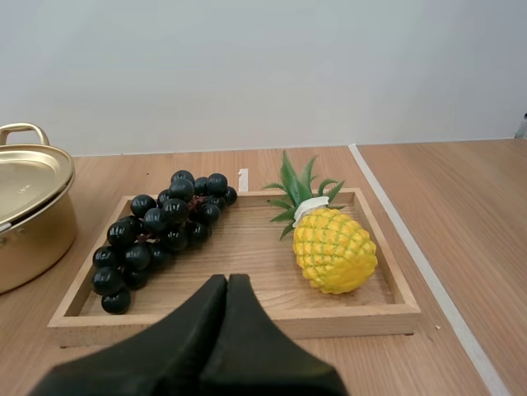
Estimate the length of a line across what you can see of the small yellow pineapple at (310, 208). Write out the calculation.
True size ≈ 12.8 cm
Edges: (283, 161), (357, 286)
Size in the image = sqrt((357 - 283)^2 + (286 - 161)^2) = 145 px
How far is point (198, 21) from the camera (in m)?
0.386
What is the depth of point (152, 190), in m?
0.403
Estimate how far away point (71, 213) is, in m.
0.314
